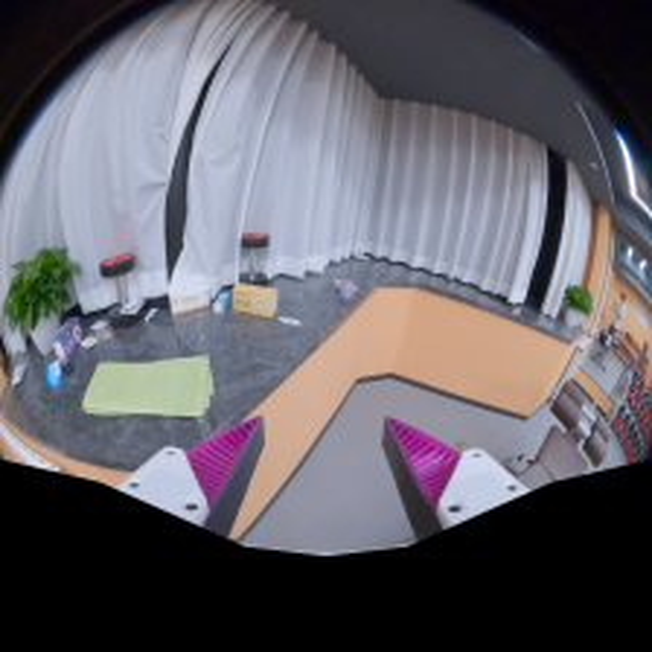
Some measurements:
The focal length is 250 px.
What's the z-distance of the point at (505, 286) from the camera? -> 176.7 centimeters, roughly.
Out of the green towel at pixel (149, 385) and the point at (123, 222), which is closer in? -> the green towel at pixel (149, 385)
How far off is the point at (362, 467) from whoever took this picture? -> About 132.9 centimeters from the camera.
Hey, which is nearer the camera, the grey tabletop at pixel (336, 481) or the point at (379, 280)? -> That would be the grey tabletop at pixel (336, 481).
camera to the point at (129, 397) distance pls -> The depth is 48.1 centimeters.
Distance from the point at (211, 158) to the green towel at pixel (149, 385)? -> Approximately 80.9 centimeters.
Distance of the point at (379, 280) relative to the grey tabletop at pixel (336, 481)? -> Roughly 125.2 centimeters.
